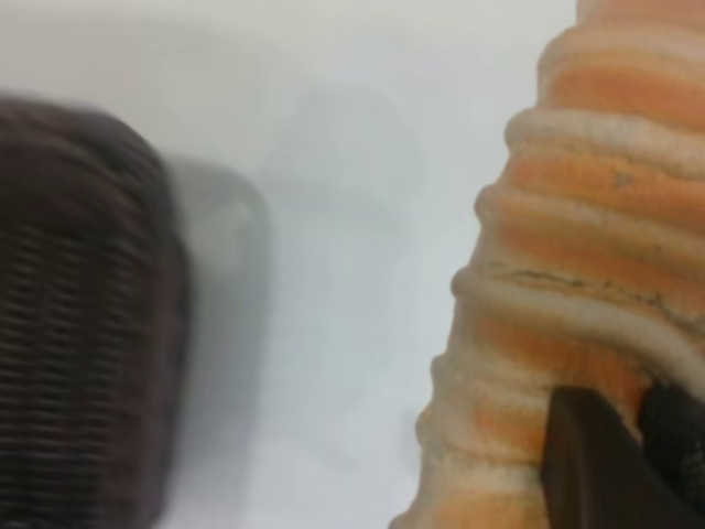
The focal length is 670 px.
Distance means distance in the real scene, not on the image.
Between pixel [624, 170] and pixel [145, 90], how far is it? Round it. 0.25 metres.
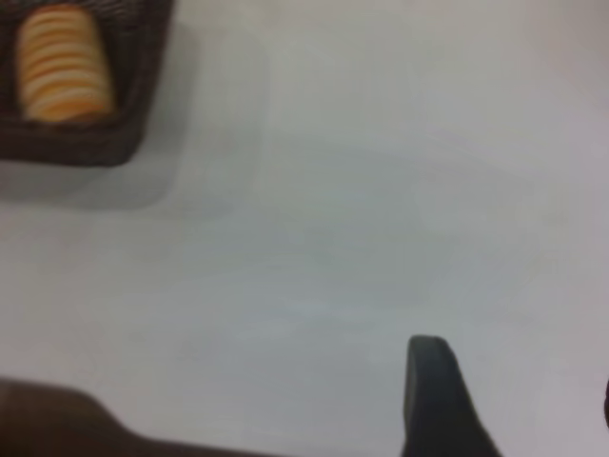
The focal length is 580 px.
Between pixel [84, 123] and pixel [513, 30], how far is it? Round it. 0.41 metres.
